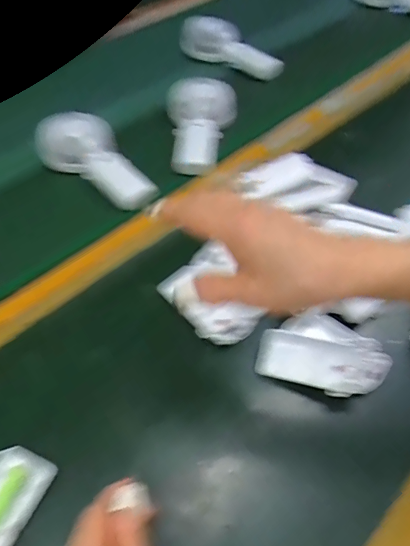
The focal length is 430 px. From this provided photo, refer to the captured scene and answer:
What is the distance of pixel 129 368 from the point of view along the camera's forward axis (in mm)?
414

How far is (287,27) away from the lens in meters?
1.257

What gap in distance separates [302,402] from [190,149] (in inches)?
14.46

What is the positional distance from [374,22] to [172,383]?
44.66 inches

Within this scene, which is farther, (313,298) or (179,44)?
(179,44)

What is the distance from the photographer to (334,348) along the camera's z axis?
419 mm

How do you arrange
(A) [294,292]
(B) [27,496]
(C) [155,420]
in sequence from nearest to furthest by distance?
(A) [294,292] < (B) [27,496] < (C) [155,420]

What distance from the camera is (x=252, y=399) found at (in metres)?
0.416

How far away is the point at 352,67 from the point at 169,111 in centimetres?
81.7

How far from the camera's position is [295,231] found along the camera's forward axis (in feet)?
0.826

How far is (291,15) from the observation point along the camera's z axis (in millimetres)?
1228

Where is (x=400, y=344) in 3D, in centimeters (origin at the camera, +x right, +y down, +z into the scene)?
(19.8, 7.2, 43.7)

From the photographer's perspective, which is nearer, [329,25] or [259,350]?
[259,350]

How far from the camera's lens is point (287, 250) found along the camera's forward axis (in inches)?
9.71

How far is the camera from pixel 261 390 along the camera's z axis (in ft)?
1.373

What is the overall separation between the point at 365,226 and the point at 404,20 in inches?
32.98

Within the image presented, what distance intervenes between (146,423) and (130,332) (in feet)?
0.285

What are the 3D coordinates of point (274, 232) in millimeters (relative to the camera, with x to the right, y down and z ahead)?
(40, -23, 251)

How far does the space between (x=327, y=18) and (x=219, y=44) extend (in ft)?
1.946

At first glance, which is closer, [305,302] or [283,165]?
[305,302]

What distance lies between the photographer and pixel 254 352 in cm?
42.5

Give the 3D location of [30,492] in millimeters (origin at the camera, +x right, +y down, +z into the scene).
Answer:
(-138, 174, 341)

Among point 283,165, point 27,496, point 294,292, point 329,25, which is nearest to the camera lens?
point 294,292
